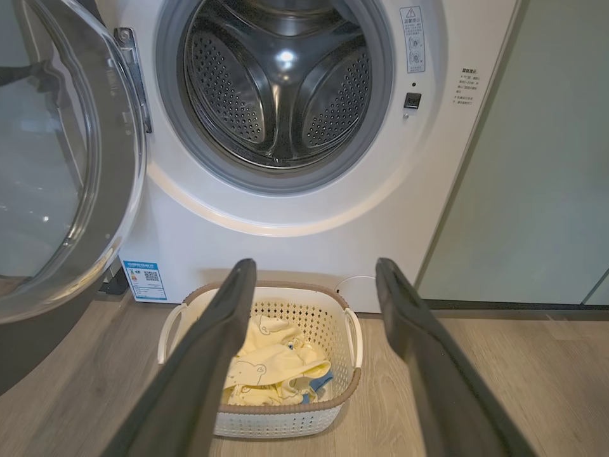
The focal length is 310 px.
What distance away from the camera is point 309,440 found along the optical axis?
0.520 metres

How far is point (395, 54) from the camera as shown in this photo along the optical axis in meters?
0.423

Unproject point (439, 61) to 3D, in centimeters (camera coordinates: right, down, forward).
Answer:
(18.8, -23.3, 41.9)

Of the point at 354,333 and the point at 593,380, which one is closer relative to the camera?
the point at 354,333

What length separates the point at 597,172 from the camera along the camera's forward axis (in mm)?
504

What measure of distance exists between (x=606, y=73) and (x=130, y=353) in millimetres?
940

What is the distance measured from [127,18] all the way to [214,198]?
0.282 metres

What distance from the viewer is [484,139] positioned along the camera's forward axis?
47.4 centimetres

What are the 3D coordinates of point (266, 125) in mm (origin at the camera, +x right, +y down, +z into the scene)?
(-61, -166, 504)

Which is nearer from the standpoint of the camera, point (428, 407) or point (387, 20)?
point (428, 407)

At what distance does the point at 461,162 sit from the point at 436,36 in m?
0.195

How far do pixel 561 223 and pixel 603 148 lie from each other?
152 millimetres

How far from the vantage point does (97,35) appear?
0.884 ft

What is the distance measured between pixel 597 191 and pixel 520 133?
215 millimetres

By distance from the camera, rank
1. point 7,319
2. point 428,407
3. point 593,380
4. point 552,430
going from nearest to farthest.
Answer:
point 428,407 < point 7,319 < point 552,430 < point 593,380

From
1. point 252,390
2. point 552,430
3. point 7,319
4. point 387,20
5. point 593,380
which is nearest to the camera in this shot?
point 7,319

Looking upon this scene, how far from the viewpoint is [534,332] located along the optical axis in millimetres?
733

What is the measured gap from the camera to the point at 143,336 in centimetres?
66.6

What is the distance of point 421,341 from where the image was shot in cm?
7.3

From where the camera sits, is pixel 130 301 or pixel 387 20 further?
pixel 130 301

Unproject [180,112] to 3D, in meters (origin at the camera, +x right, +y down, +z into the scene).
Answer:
(-0.186, -0.174, 0.472)

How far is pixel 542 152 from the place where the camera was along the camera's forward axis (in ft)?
1.593

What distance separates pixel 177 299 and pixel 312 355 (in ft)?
1.033
